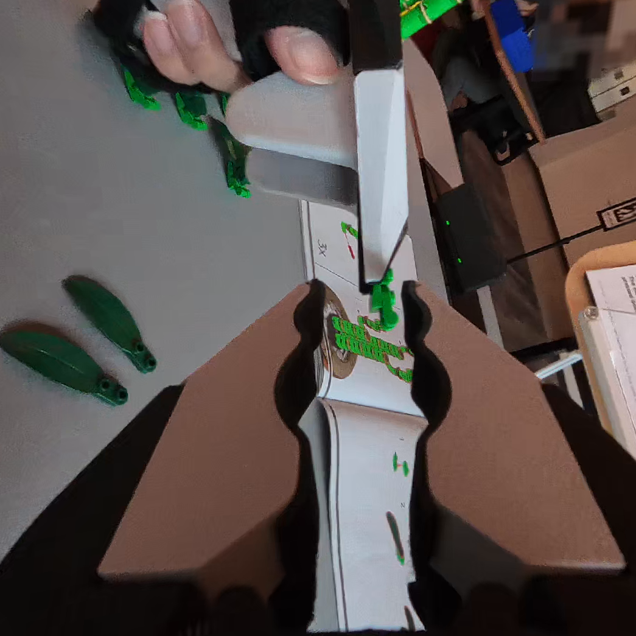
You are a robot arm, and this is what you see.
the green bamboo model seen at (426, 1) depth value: 37.9 cm
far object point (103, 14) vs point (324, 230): point (324, 230)
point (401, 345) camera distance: 40.6 cm
